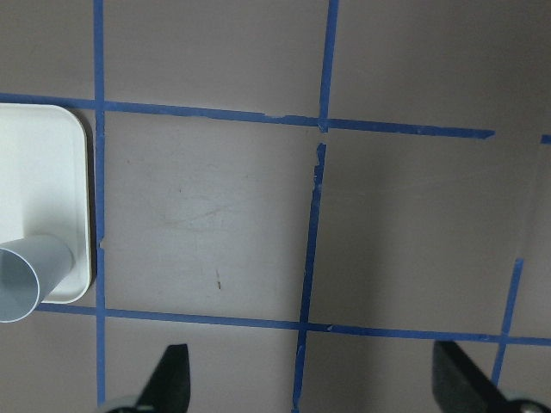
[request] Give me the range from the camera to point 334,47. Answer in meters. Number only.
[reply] 0.412
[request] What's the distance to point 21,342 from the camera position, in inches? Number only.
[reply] 18.9
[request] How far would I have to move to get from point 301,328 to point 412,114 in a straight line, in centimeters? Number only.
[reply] 27.3
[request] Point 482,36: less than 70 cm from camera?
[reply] yes
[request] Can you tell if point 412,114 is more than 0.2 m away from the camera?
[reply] yes
